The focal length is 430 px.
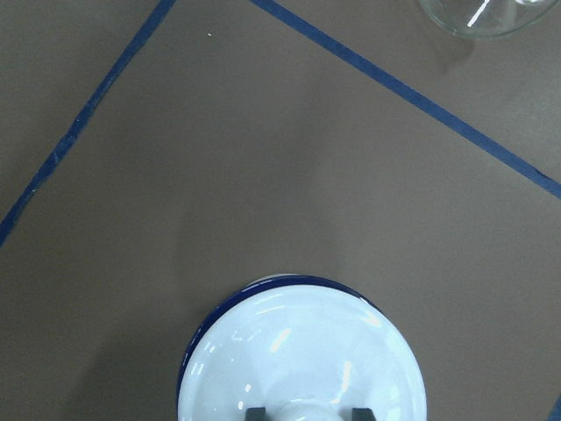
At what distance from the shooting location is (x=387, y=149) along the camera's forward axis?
1.031ft

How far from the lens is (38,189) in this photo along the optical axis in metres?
0.30

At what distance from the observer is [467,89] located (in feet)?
1.05

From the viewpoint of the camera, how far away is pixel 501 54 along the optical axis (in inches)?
12.75

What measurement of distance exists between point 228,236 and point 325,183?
7.9cm

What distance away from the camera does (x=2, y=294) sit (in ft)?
0.96

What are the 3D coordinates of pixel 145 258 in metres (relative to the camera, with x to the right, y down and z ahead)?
(-0.121, 0.033, 0.300)

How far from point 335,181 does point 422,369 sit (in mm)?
147

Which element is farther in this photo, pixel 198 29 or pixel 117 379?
pixel 198 29

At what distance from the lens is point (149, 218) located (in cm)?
30.3

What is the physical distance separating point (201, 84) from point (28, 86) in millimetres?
124

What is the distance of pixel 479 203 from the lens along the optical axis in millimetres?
314

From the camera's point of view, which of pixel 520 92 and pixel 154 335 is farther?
pixel 520 92

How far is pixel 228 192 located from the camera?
12.09 inches

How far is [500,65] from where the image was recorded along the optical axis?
323 mm

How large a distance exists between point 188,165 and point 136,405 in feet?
0.56

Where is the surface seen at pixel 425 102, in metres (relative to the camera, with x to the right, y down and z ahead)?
(0.080, -0.081, 0.318)

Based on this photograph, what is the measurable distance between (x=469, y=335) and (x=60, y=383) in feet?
0.94

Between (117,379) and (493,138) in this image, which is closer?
(117,379)

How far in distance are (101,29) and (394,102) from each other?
0.22 metres

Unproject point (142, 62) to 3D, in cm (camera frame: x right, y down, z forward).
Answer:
(-12.8, -10.8, 31.2)
